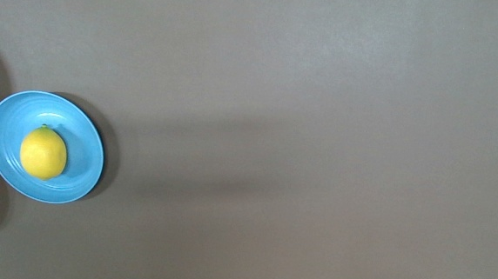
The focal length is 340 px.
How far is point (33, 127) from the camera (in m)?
0.575
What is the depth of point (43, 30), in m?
0.541
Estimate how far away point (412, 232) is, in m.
0.627
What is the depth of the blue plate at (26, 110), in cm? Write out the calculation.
Physical span ≈ 19.4 cm
Edge pixels: (51, 93), (51, 202)
Apparent span = 202 − 93 = 109 px
Distance from the camera = focal length × physical span ÷ apparent span = 340 × 19.4 ÷ 109 = 60.5 cm
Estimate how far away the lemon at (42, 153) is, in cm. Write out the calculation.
Physical span ≈ 7.7 cm
Edge pixels: (31, 132), (55, 176)
Apparent span = √((55 − 31)² + (176 − 132)²) = 50 px
Distance from the camera = focal length × physical span ÷ apparent span = 340 × 7.7 ÷ 50 = 52.4 cm
